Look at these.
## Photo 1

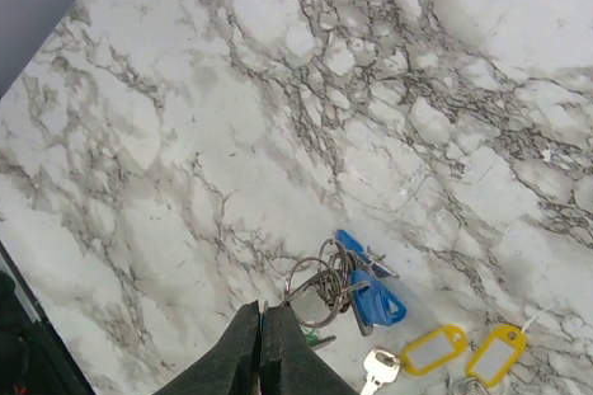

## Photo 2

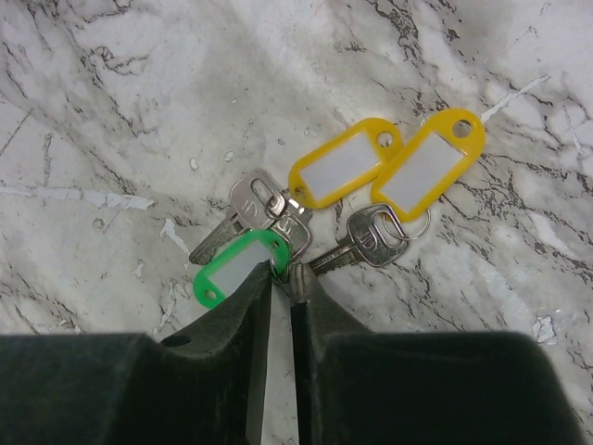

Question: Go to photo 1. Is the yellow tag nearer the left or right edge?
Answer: right

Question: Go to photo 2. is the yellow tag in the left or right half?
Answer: right

